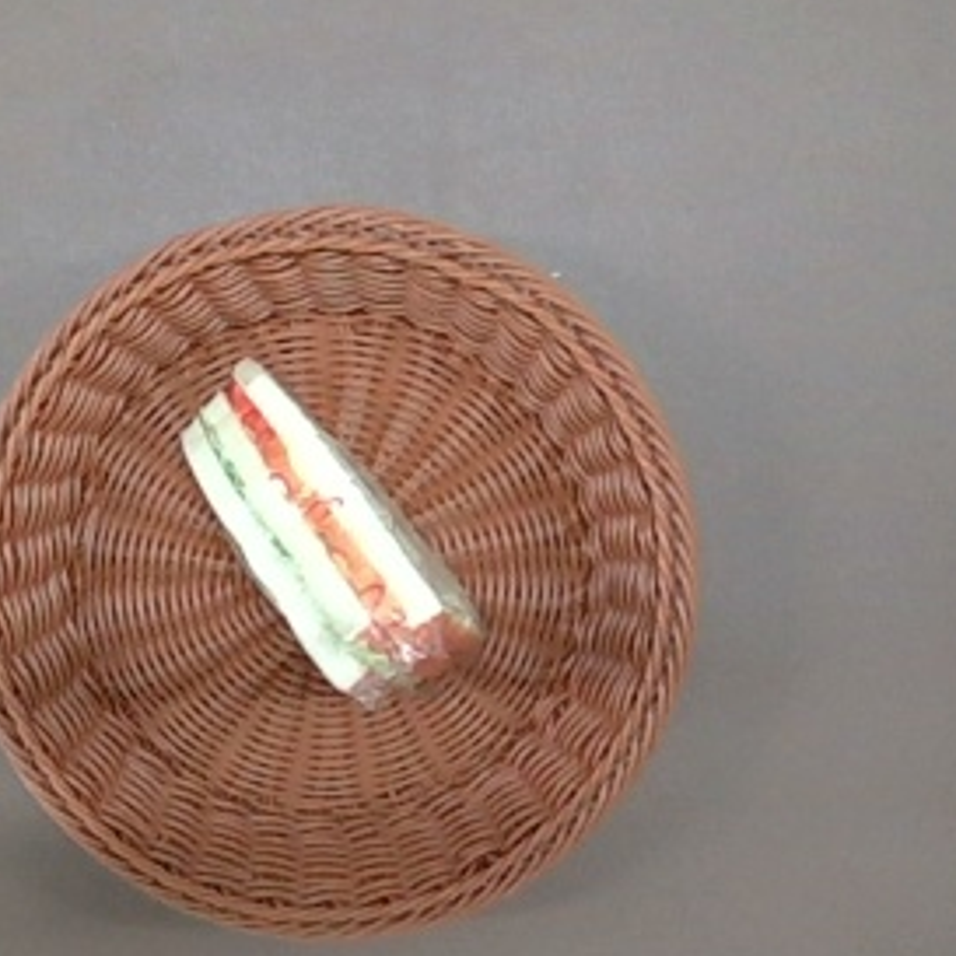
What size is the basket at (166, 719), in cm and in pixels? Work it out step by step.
Physical span ~ 29.2 cm
Edges: (70, 833), (587, 315)
Apparent span = sqrt((587 - 70)**2 + (833 - 315)**2) = 732 px
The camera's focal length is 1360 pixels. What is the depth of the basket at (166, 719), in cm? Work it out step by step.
Distance from the camera = focal length * physical span / apparent span = 1360 * 29.2 / 732 = 54.3 cm
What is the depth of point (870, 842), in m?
0.618
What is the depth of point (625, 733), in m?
0.552
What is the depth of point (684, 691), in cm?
60.5
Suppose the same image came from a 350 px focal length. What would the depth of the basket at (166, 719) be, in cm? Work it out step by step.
Distance from the camera = focal length * physical span / apparent span = 350 * 29.2 / 732 = 14.0 cm
